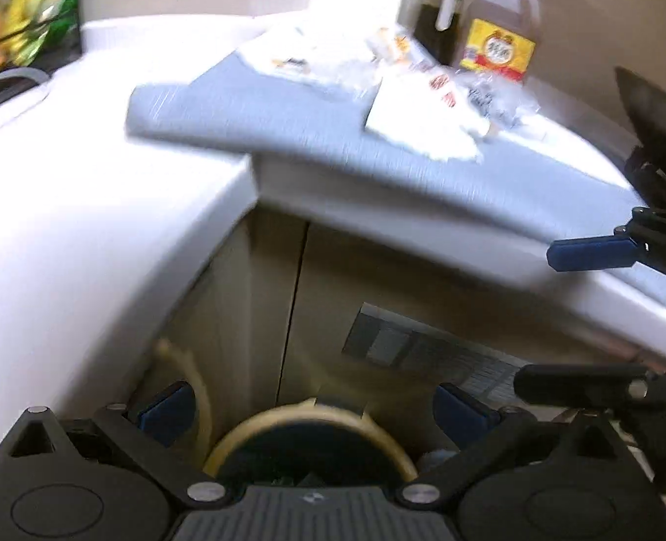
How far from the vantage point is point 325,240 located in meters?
0.29

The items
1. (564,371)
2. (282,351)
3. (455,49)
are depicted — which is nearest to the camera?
(564,371)

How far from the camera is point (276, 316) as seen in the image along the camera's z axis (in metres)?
0.38

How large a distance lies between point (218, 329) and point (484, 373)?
10.61 inches

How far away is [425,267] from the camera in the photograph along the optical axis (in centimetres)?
28.2

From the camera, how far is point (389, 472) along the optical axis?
1.414ft

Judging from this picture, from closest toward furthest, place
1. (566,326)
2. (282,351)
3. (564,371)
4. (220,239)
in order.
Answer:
(564,371) → (220,239) → (566,326) → (282,351)

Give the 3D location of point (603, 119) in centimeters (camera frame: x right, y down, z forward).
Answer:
(60.9, -35.3, 60.1)

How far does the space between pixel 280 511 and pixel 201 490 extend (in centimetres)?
1.7

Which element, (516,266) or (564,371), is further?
(516,266)

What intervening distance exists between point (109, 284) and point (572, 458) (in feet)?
0.57

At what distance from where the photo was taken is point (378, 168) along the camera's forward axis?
0.21 metres

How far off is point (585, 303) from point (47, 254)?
351 mm

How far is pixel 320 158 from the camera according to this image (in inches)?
8.29

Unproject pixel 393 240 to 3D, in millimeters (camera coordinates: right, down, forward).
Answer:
(42, -21, 251)

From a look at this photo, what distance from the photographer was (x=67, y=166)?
0.19 metres

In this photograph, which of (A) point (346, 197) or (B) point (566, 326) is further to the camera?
(B) point (566, 326)

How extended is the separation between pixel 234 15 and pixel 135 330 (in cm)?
41.4

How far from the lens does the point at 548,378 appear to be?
0.11m

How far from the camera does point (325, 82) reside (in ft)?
1.09

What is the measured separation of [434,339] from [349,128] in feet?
0.68

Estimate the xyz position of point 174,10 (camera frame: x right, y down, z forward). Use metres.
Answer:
(-0.206, -0.357, 0.363)

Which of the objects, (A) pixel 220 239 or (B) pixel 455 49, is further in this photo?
(B) pixel 455 49
